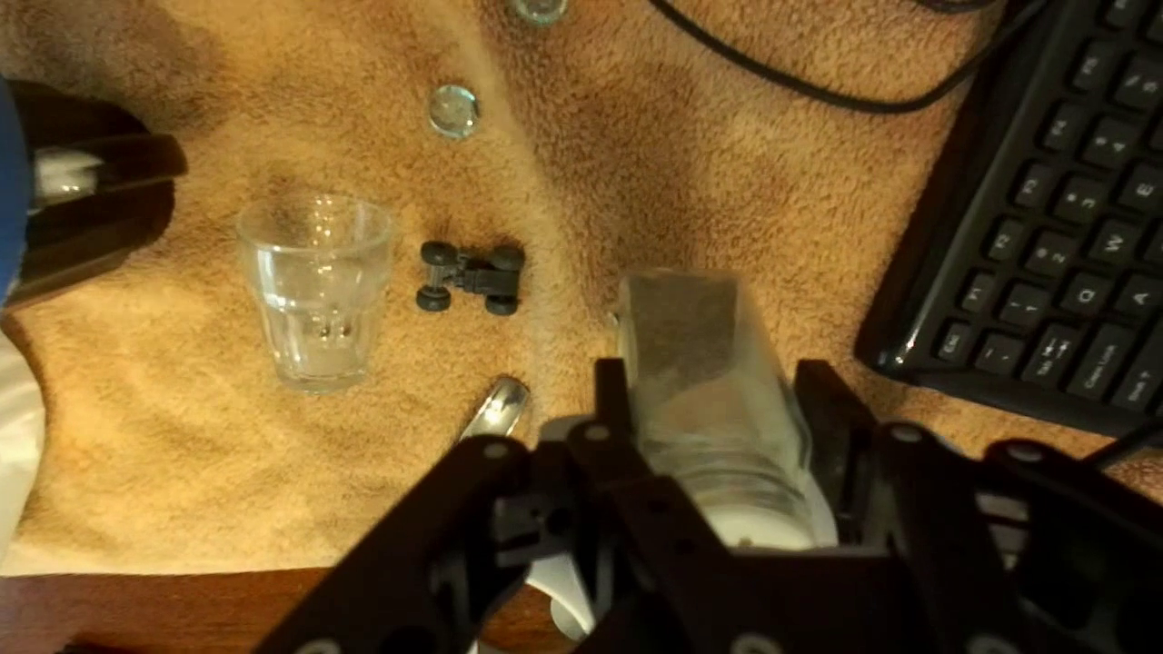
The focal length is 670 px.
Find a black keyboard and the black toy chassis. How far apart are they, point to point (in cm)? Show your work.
Black keyboard: at (1082, 246), depth ≈ 22.7 cm
Black toy chassis: at (472, 280), depth ≈ 24.7 cm
Offset in the image plane ≈ 21.2 cm
Depth offset = 24.7 - 22.7 = 2.0 cm
Straight-line distance = sqrt(offset in the image plane^2 + depth offset^2) = sqrt(21.2^2 + 2.0^2) = 21.3 cm
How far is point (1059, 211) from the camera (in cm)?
22.1
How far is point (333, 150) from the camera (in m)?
0.24
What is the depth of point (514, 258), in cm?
24.7
